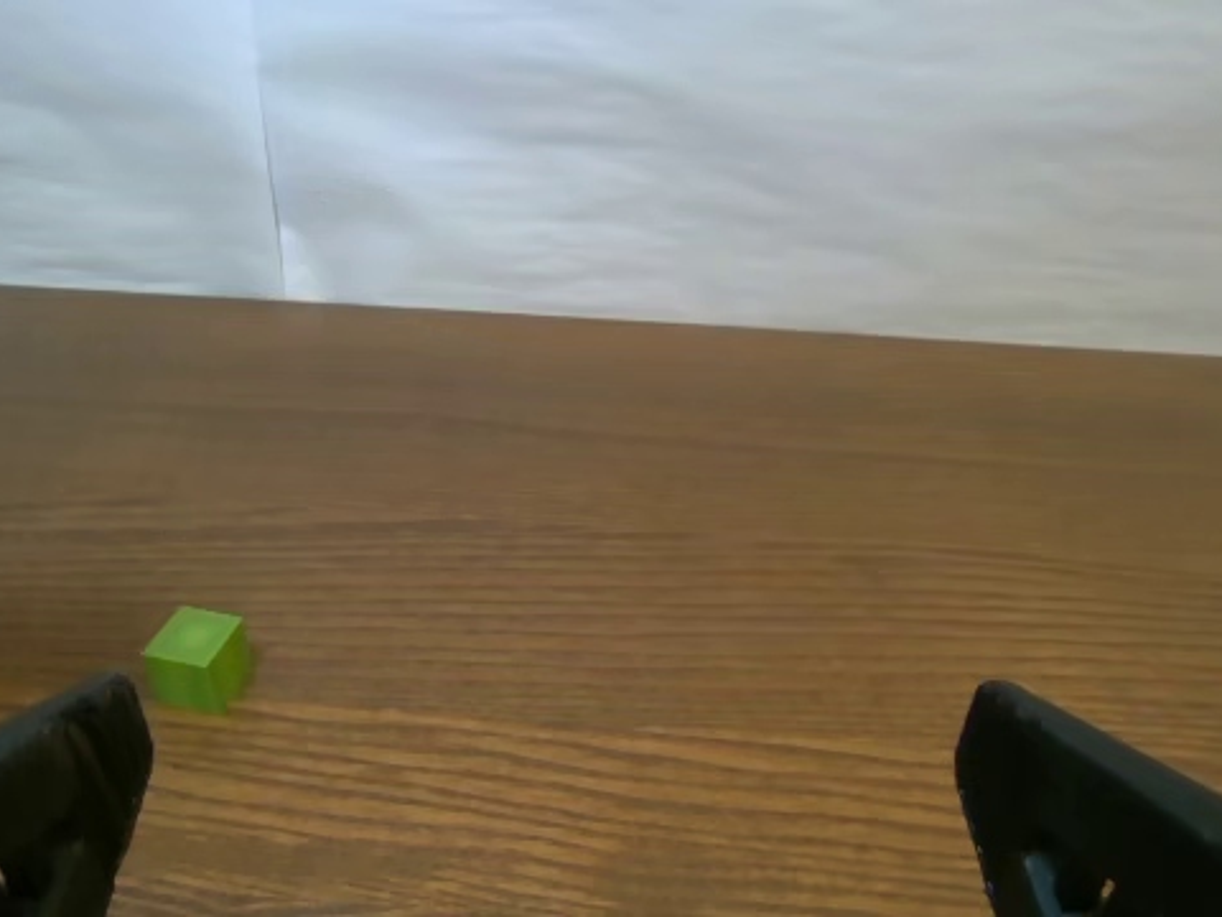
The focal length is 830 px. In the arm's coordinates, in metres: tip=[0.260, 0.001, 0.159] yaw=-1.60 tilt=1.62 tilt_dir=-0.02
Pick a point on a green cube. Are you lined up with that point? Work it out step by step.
Green cube: pixel (199, 658)
Spot straight below the gripper: below the image
Offset right in the image ~ -0.131 m
Offset up in the image ~ 0.140 m
Image right, in the arm's axes = (cos(yaw), sin(yaw)) = (cos(-1.60), sin(-1.60)) = (-0.029, -1.000)
Image up, in the arm's axes = (-sin(yaw), cos(yaw)) = (1.000, -0.029)
Move = offset right * image right + offset up * image up = -0.131 * (-0.029, -1.000) + 0.140 * (1.000, -0.029) = (0.144, 0.127) m
Goal = tip + move = (0.260, 0.001) + (0.144, 0.127) = (0.404, 0.128) m
Distance to move = sqrt(0.144**2 + 0.127**2) = 0.192 m
Lined up (within 0.02 m)? 0.192 >= 0.02, so no
